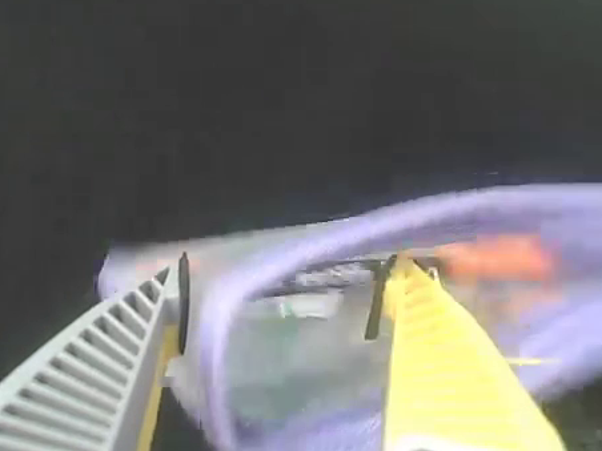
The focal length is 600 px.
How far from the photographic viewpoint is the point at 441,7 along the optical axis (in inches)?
15.57

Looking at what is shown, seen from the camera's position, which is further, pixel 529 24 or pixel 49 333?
pixel 529 24

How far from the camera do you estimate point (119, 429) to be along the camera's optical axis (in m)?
0.088

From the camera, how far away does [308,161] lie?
1.139ft

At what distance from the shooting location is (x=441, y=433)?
87mm

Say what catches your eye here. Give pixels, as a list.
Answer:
- pouch (277, 357)

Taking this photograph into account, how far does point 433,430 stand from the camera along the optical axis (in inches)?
3.47

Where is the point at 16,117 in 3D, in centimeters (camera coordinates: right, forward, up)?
(-15.7, 32.0, 5.9)

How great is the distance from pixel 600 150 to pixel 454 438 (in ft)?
1.149

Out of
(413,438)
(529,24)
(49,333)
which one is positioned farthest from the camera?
(529,24)

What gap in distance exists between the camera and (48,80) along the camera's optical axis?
1.082 feet

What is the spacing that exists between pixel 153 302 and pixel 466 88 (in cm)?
30.8

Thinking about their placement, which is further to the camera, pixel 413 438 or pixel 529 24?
pixel 529 24

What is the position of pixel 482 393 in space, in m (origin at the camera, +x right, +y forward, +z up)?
(0.027, 0.095, -0.025)

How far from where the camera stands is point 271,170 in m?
0.341

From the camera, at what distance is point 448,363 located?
10.2 cm

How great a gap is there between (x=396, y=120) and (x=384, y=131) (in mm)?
11

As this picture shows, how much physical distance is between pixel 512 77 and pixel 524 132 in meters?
0.037
